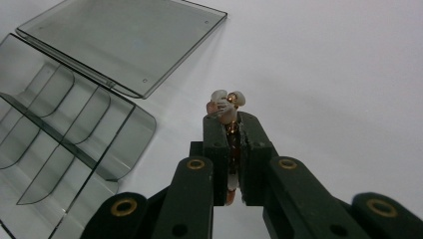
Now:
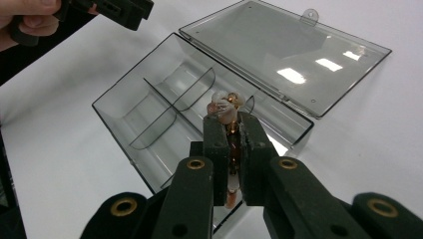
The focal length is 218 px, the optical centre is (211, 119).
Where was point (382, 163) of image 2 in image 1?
hidden
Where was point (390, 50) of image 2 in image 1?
[225, 12]
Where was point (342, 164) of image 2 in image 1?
[191, 133]
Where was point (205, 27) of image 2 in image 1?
[64, 19]
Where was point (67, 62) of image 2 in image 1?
out of view
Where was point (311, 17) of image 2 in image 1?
out of view
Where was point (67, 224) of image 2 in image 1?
out of view
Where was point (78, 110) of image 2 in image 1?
out of view
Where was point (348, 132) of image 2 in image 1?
[195, 102]
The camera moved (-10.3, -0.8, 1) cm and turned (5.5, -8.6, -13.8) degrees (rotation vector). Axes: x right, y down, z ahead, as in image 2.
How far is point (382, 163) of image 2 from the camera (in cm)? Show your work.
Same point in image 1: hidden, so can't triangulate
Depth by eye: about 17.1 cm
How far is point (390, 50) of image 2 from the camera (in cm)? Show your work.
Same point in image 1: (225, 12)
Lens distortion: small
Without the rotation = (225, 12) rotated by (-5.5, 8.6, 13.8) degrees = (280, 44)
Disparity in x = 280 - 390 = -110 px
Pixels from centre = 280 - 211 = 69 px
Depth = (focal length * move right - pixels from centre * move ahead) / disparity = (218 * (-10.3) - 69 * 1) / (-110) = (-2245.4 - 69) / (-110) = -2314.4 / (-110) = 21.0 cm
